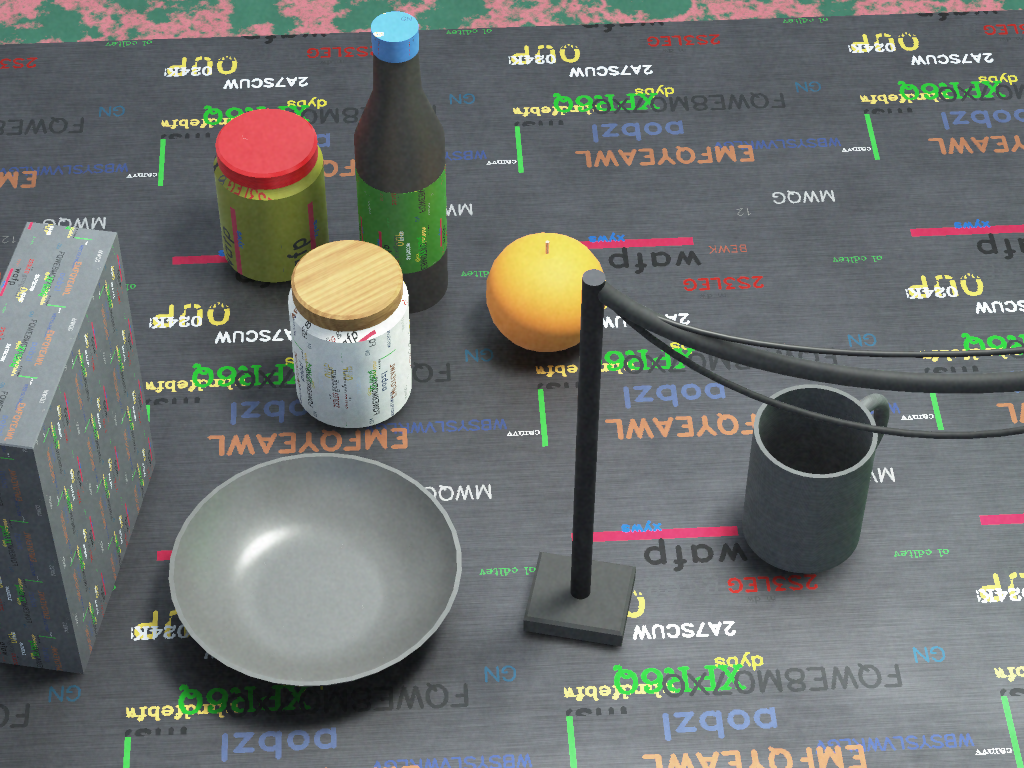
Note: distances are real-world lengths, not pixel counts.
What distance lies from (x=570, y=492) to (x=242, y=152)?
32.1cm

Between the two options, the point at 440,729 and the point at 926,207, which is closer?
the point at 440,729

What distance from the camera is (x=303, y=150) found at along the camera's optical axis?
63.18 inches

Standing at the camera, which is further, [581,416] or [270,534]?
[270,534]

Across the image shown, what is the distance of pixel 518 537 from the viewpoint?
1.52 metres

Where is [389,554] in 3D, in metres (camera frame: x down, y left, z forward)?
(0.108, 0.077, 1.501)

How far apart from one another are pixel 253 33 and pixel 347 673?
1.51 m

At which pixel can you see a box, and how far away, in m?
(66,442), 1.348 m

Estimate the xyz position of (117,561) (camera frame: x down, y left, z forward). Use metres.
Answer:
(0.111, 0.248, 1.491)

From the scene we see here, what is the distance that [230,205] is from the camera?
1618 millimetres

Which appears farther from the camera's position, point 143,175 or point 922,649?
point 143,175

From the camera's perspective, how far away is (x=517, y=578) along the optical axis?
4.908ft

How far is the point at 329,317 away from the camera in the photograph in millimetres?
1498

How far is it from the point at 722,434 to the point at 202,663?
377mm

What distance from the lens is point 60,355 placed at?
133.2cm

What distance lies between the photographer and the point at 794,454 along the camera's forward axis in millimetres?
1525

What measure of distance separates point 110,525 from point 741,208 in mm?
532

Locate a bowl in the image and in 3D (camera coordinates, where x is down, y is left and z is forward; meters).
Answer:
(315, 569), at (0.117, 0.124, 1.495)

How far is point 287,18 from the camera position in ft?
9.25
